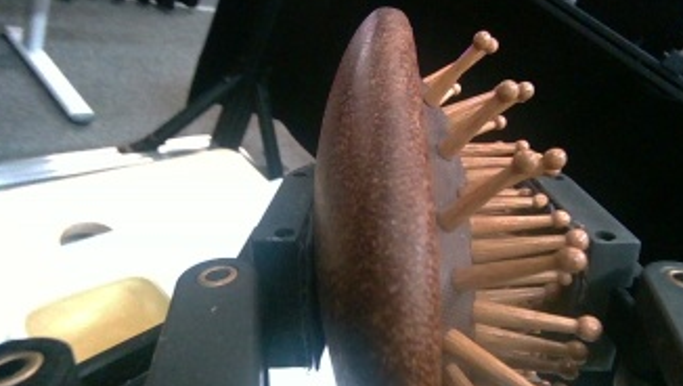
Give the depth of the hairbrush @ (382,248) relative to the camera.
Around 6.3 cm.
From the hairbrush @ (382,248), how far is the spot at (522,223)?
Around 3.6 cm.
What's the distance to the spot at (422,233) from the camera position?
Around 6.4 cm.
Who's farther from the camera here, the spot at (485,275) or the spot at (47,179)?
The spot at (47,179).
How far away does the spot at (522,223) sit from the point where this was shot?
Around 8.5 cm.
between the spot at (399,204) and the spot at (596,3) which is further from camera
The spot at (596,3).
